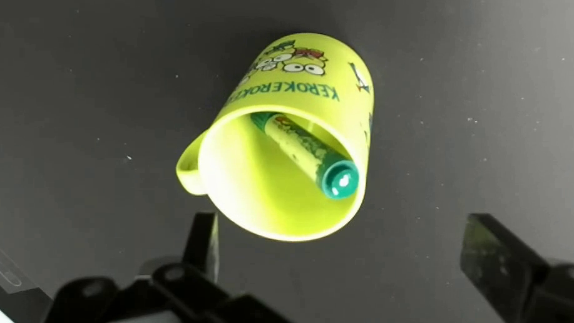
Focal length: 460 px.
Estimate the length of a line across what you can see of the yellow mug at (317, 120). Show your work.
Physical size ≈ 12.3 cm
Edge pixels: (237, 224), (363, 62)
Apparent size = √((363 - 237)² + (224 - 62)²) = 205 px
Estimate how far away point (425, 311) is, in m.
0.409
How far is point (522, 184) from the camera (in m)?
0.308
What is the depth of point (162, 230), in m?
0.436
